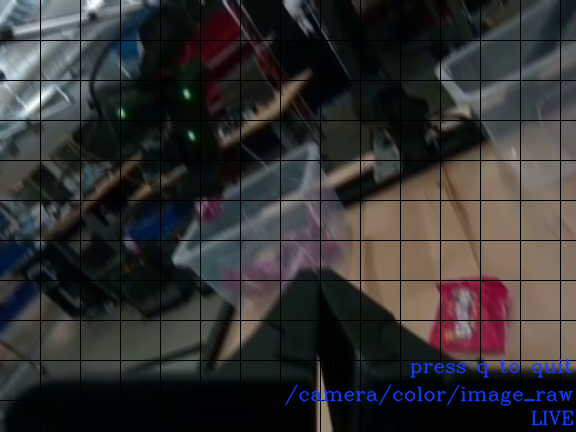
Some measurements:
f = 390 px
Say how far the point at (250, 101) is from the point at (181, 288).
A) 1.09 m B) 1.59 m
B)
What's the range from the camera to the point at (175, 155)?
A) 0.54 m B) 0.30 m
A)
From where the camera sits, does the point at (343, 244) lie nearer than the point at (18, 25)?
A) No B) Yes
B)
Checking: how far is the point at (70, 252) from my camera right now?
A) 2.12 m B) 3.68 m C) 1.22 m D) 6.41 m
B)
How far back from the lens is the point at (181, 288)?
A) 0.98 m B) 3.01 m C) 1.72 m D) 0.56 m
B)
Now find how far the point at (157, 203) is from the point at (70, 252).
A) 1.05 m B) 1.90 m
A)
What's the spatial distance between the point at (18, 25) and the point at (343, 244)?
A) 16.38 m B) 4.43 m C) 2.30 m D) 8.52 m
B)
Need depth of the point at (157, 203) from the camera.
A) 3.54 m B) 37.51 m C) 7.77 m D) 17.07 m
A)
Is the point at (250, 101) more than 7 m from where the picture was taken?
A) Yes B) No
B)
